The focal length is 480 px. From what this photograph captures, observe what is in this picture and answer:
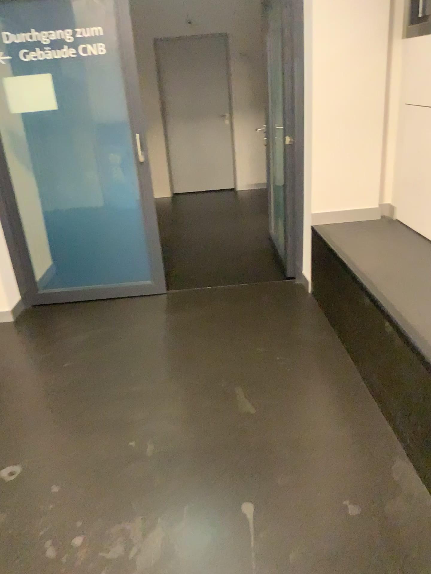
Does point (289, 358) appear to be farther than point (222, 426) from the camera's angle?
Yes

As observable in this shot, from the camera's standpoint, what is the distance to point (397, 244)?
266 centimetres

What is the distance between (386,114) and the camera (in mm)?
2916

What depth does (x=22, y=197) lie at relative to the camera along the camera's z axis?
3338 mm

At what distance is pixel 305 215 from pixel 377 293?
1094mm

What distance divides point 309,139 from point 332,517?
84.0 inches

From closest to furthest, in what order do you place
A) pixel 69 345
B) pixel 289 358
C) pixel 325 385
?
pixel 325 385
pixel 289 358
pixel 69 345

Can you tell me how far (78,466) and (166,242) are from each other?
10.0 ft

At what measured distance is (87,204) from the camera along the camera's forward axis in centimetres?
327

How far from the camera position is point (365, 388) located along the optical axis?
226 cm

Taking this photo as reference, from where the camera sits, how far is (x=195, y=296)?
343 centimetres

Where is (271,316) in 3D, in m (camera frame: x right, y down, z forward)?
(0.36, 0.22, 3.03)

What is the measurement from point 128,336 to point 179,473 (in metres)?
1.20

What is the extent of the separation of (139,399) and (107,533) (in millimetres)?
754

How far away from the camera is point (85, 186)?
321cm

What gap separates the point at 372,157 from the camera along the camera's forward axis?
3.01 meters

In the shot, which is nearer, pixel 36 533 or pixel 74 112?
pixel 36 533

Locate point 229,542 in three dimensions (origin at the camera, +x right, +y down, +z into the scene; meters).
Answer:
(0.05, 0.86, 1.57)

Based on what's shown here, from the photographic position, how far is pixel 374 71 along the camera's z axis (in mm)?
2816

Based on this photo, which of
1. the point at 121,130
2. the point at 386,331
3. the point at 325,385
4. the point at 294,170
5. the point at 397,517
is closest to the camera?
the point at 397,517

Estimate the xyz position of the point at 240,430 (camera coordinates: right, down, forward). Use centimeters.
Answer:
(11, 65, 208)

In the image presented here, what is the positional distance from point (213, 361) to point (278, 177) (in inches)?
60.8
